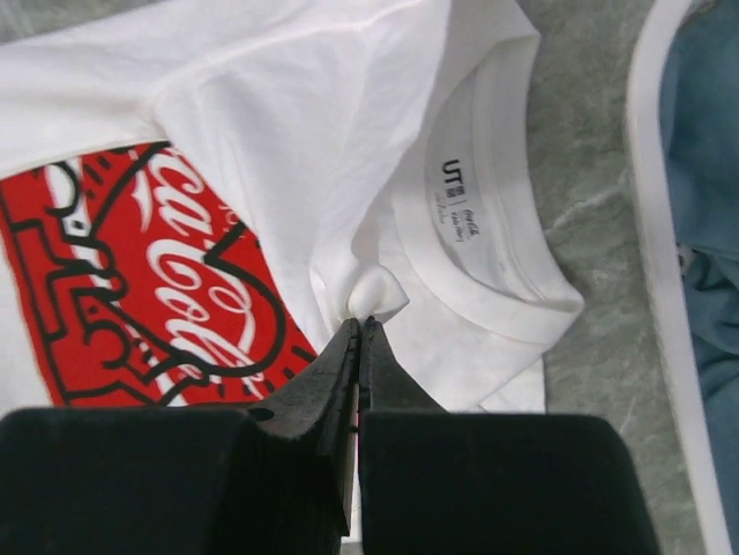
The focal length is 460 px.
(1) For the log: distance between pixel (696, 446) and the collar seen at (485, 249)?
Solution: Roughly 14.2 cm.
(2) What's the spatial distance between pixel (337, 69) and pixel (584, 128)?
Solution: Roughly 14.3 cm.
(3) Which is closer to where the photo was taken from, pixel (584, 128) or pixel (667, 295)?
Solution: Pixel (667, 295).
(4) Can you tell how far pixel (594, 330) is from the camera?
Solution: Roughly 27.7 cm.
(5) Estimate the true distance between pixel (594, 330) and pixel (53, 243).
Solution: Roughly 37.5 cm.
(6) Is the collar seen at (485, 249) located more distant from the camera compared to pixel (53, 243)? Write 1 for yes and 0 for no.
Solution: 0
